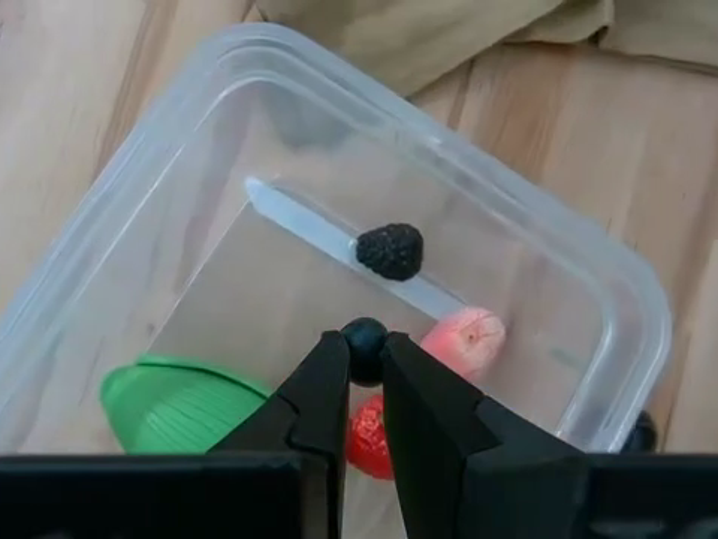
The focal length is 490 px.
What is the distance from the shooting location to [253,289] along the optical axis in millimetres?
204

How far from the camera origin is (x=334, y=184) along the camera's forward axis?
21.3cm

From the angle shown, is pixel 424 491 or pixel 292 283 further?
pixel 292 283

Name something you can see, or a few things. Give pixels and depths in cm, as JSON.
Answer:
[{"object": "small dark berry", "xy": [364, 337], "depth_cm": 10.6}]

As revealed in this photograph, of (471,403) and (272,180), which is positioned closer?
(471,403)

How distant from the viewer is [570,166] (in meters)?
0.231

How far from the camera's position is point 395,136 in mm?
219

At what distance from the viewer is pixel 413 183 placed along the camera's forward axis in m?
0.219

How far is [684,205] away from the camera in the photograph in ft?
0.782

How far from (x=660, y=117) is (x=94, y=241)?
0.266 metres

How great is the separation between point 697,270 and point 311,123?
0.193 metres

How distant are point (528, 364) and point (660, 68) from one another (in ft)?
0.517

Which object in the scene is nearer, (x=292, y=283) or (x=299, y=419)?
(x=299, y=419)

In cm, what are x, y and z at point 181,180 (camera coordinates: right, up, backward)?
(-7.6, 3.8, -20.4)

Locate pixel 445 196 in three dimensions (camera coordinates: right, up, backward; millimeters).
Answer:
(38, 32, -221)

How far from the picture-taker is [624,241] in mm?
232

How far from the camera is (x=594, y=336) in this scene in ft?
0.742

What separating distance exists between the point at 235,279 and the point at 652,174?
20.0 centimetres
